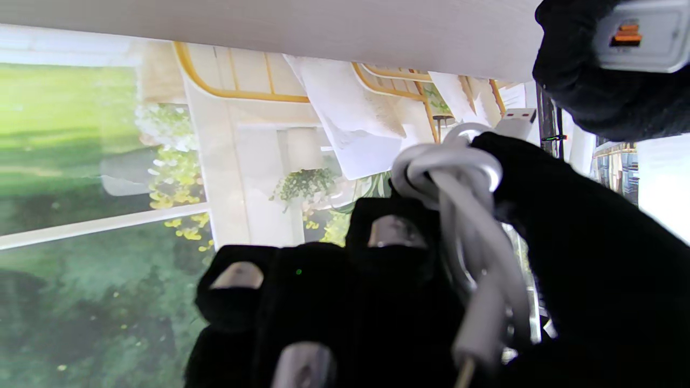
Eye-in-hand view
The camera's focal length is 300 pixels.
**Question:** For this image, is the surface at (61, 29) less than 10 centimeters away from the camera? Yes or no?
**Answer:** No.

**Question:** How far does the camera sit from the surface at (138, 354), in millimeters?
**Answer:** 320 millimeters.

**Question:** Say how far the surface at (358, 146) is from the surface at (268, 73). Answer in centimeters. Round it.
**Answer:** Estimated: 19 centimeters.

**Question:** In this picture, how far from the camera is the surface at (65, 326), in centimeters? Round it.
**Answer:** Maybe 28 centimeters.

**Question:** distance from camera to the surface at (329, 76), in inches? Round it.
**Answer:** The depth is 20 inches.

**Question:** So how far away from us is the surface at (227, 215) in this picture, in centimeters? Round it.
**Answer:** Roughly 39 centimeters from the viewpoint.

